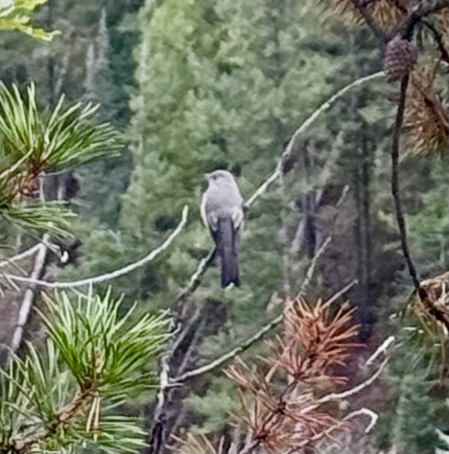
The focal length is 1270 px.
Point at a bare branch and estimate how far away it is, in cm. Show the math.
Position in the image: (277, 171)
Opposite edges: (177, 300), (381, 71)
Size in pixels = √((381 − 177)² + (300 − 71)²) = 307 px
Actual size ≈ 48.5 cm
Depth = focal length × actual size / size in pixels = 1270 × 48.5 / 307 = 200.6 cm
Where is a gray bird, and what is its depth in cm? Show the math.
Position in the image: (223, 221)
Opposite edges: (218, 170), (230, 283)
Size in pixels = √((230 − 218)² + (283 − 170)²) = 114 px
Actual size ≈ 17.7 cm
Depth = focal length × actual size / size in pixels = 1270 × 17.7 / 114 = 197.2 cm
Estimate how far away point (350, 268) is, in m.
2.008
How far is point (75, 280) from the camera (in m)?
1.966
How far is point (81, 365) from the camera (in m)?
1.320
